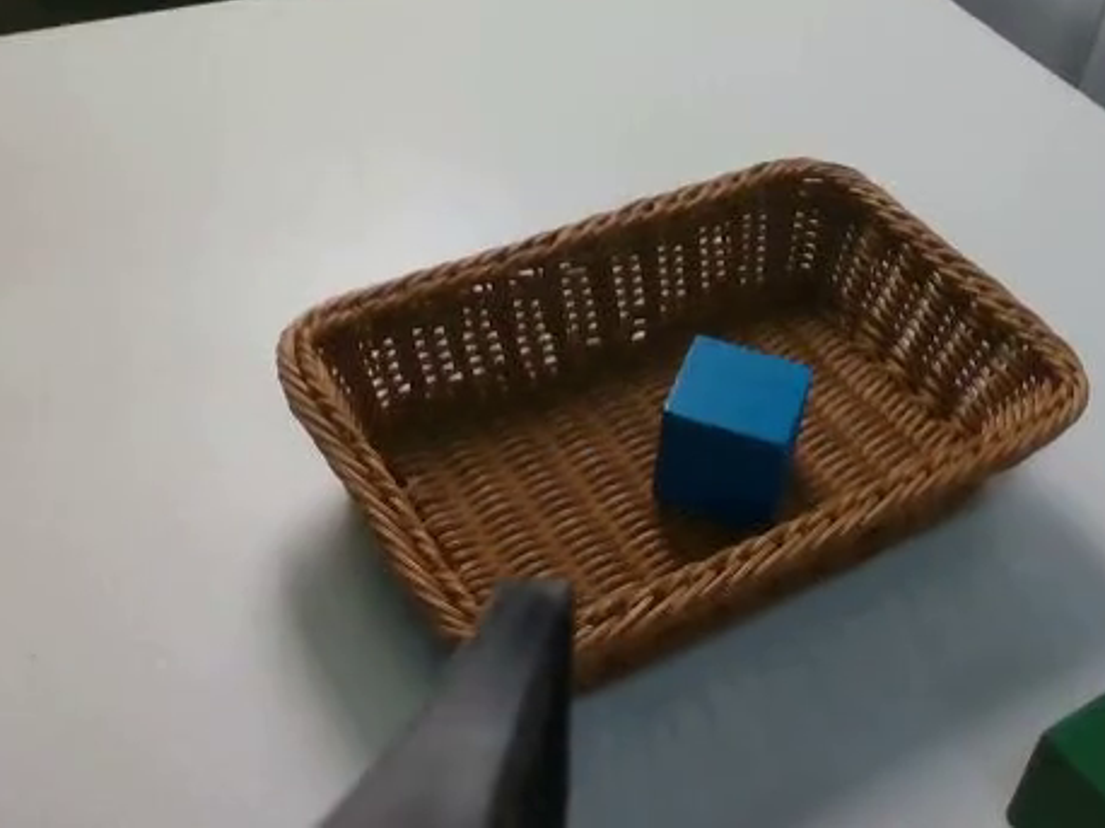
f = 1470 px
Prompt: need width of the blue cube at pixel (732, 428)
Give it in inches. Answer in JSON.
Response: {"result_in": 2.0}

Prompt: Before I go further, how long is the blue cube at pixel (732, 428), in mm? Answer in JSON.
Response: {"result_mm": 71}

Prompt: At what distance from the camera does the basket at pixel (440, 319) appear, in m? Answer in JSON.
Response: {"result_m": 0.617}

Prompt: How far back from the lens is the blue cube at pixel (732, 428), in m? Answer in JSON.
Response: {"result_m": 0.564}

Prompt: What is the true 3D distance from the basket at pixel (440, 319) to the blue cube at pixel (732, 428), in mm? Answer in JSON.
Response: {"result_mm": 137}

